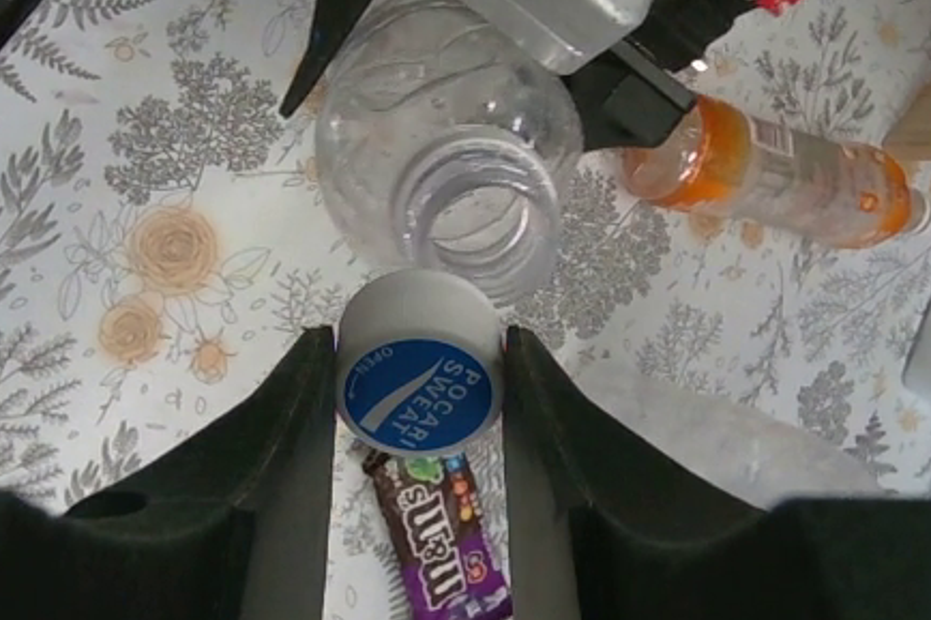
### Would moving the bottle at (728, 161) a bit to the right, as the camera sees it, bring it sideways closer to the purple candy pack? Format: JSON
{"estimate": "no"}

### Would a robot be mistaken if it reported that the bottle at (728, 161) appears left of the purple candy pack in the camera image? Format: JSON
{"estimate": "yes"}

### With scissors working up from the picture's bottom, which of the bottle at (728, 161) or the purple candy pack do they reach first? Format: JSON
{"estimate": "the purple candy pack"}

